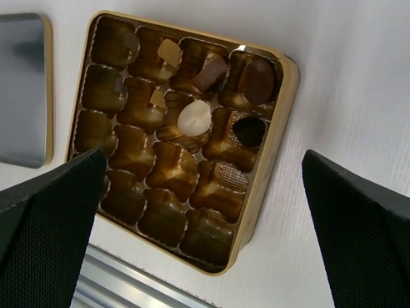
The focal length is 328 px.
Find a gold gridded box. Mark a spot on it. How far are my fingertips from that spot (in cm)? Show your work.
Where the fingertips would meet: pixel (202, 155), depth ~ 14.9 cm
Gold gridded box: pixel (287, 92), depth ~ 22.8 cm
Ahead = object depth - fingertip depth = 22.8 - 14.9 = 7.9 cm
Right of the fingertips ~ 5.8 cm
Down from the fingertips ~ -3.5 cm
Distance = sqrt(ahead**2 + right**2 + down**2) = sqrt(7.9**2 + 5.8**2 + (-3.5)**2) = 10.4 cm
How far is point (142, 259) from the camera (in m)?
0.353
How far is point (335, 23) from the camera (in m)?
0.255
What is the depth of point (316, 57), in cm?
26.3
